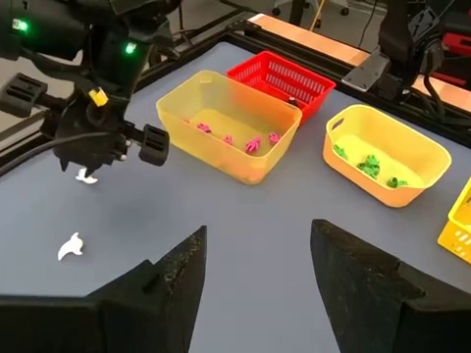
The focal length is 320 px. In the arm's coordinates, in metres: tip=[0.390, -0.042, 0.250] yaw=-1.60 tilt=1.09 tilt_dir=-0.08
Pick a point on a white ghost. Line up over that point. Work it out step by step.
White ghost: pixel (73, 245)
Going straight down, the gripper lands: below the picture
Error right in the picture ≈ -0.165 m
Error up in the picture ≈ 0.133 m
Picture right, in the arm's axes = (cos(yaw), sin(yaw)) = (cos(-1.60), sin(-1.60)) = (-0.029, -1.000)
Picture up, in the arm's axes = (-sin(yaw), cos(yaw)) = (1.000, -0.029)
Move = error right × picture right + error up × picture up = -0.165 × (-0.029, -1.000) + 0.133 × (1.000, -0.029) = (0.138, 0.161) m
Goal = tip + move = (0.390, -0.042) + (0.138, 0.161) = (0.528, 0.119) m
Distance to move = √(0.138² + 0.161²) = 0.212 m
Lined up already (within 0.02 m)? 0.212 ≥ 0.02, so no
